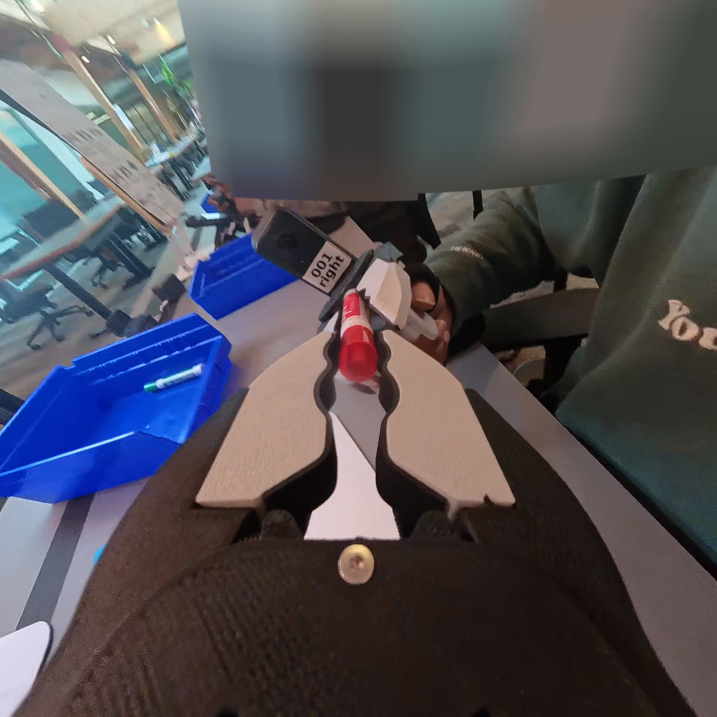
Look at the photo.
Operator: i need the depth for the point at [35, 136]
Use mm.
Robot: The point at [35, 136] sits about 4521 millimetres away.
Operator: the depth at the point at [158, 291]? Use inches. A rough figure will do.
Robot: It's 34 inches away.
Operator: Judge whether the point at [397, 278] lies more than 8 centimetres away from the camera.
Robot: yep
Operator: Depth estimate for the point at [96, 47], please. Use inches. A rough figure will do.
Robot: Its depth is about 184 inches.
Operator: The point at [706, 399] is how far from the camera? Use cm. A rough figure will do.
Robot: Maybe 18 centimetres.
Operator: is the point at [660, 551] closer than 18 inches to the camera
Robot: yep
